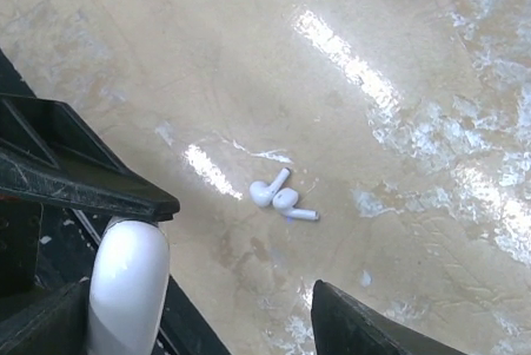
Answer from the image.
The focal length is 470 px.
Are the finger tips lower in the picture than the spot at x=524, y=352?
No.

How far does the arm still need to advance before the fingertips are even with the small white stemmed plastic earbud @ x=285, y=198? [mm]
The small white stemmed plastic earbud @ x=285, y=198: 133 millimetres.

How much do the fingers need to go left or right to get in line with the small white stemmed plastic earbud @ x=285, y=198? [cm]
Looks like 5.6 centimetres to the right.

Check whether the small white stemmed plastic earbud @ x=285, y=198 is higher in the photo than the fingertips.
Yes.

